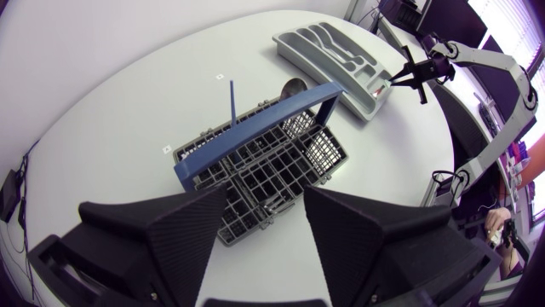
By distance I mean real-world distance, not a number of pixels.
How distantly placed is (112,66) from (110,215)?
2.161 ft

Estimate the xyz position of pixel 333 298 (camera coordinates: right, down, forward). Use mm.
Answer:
(31, 71, 60)

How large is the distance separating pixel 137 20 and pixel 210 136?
48.7cm

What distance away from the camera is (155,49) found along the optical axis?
53.4 centimetres

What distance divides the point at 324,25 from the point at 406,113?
438 millimetres

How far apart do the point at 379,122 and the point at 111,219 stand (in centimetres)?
57.4

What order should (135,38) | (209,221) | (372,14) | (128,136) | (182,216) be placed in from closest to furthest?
1. (182,216)
2. (209,221)
3. (128,136)
4. (135,38)
5. (372,14)

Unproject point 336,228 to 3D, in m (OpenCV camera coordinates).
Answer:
(0.029, 0.036, 0.067)

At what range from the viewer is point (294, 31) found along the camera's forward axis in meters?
0.534

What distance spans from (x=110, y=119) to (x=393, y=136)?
0.776 meters

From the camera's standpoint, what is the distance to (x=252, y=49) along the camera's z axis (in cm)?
55.7

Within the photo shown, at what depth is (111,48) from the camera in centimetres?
40.4

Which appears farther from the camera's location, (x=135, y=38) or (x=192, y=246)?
(x=135, y=38)

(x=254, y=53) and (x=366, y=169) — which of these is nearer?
(x=366, y=169)

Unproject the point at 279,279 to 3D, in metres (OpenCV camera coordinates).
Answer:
(0.027, 0.250, 0.279)

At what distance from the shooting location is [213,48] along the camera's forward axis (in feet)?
1.788

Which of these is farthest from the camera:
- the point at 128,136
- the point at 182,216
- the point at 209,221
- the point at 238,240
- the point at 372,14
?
the point at 372,14

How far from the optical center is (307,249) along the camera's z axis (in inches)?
12.20

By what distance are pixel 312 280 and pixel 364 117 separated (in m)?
0.384

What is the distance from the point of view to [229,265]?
28.3cm

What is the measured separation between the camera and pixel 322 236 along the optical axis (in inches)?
3.14

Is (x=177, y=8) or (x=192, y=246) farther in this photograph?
(x=177, y=8)

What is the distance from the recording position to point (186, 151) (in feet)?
0.852
